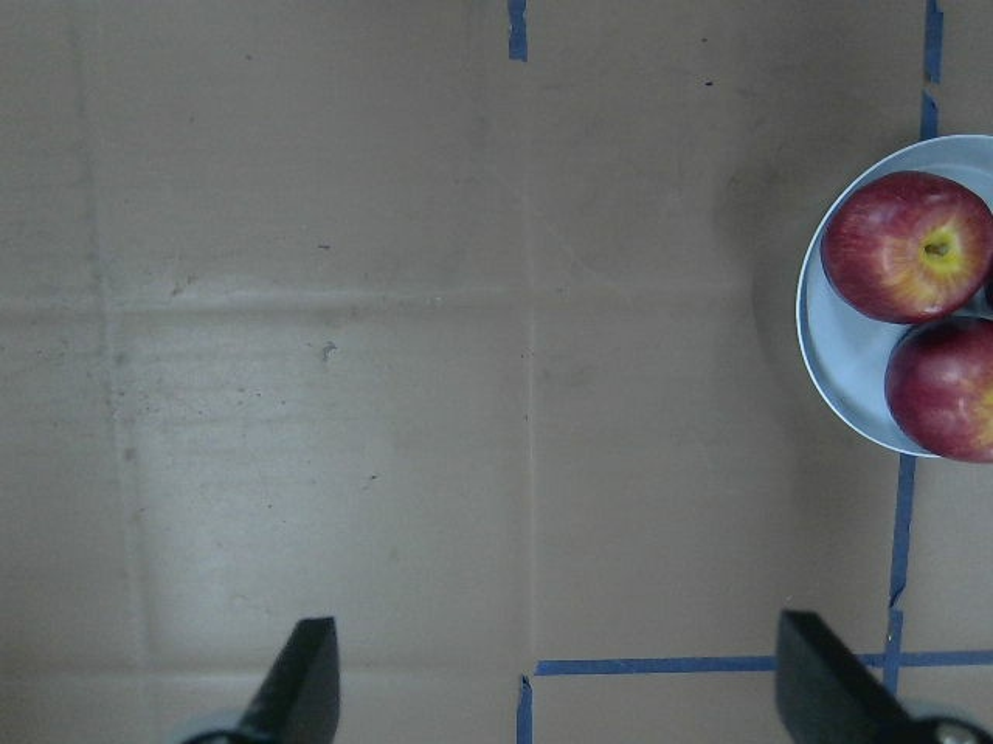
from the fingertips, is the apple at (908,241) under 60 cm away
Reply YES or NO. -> YES
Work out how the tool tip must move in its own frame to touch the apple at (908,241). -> 18.7 cm right; 10.3 cm up; 20.6 cm forward
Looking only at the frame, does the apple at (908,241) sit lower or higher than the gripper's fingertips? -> higher
